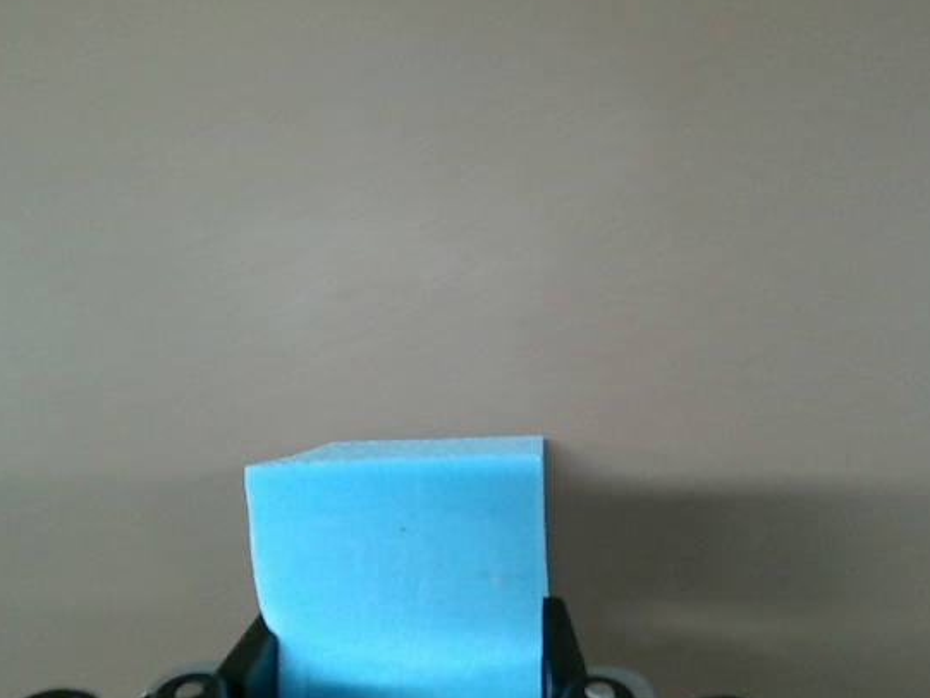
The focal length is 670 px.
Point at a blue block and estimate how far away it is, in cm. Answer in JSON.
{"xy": [397, 552], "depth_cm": 12.9}
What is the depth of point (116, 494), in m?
0.201
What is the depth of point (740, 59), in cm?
18.5
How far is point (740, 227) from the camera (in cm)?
18.4
